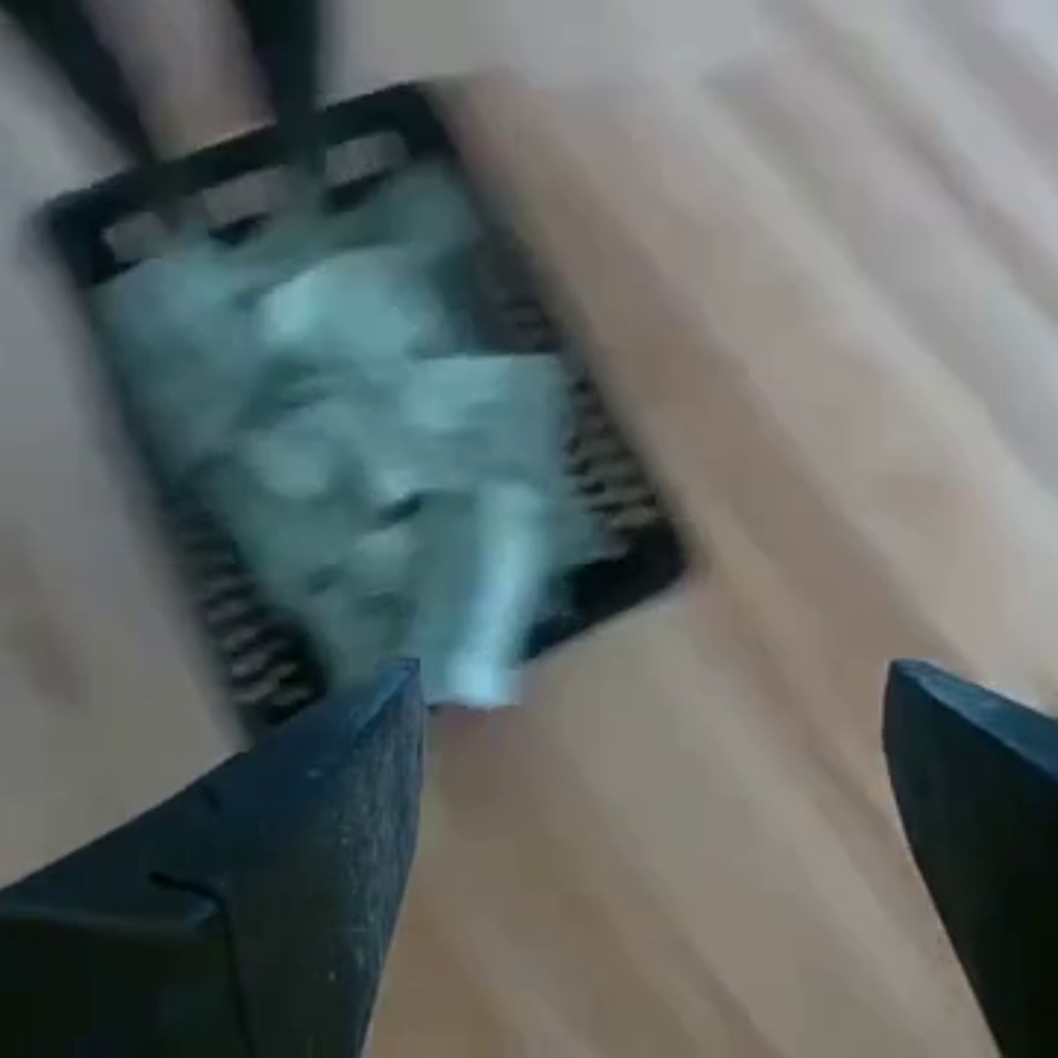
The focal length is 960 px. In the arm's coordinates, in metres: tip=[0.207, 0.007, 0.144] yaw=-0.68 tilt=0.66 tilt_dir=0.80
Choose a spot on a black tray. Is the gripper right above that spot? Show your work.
Black tray: pixel (389, 133)
Spot straight below the gripper: (575, 769)
Error right in the picture ≈ -0.056 m
Error up in the picture ≈ 0.166 m
Picture right, in the arm's axes = (cos(yaw), sin(yaw)) = (cos(-0.68), sin(-0.68)) = (0.778, -0.629)
Picture up, in the arm's axes = (-sin(yaw), cos(yaw)) = (0.629, 0.778)
Move = error right × picture right + error up × picture up = -0.056 × (0.778, -0.629) + 0.166 × (0.629, 0.778) = (0.061, 0.164) m
Goal = tip + move = (0.207, 0.007) + (0.061, 0.164) = (0.268, 0.171) m
Length of the move = √(0.061² + 0.164²) = 0.175 m
Lined up (within 0.02 m)? 0.175 ≥ 0.02, so no
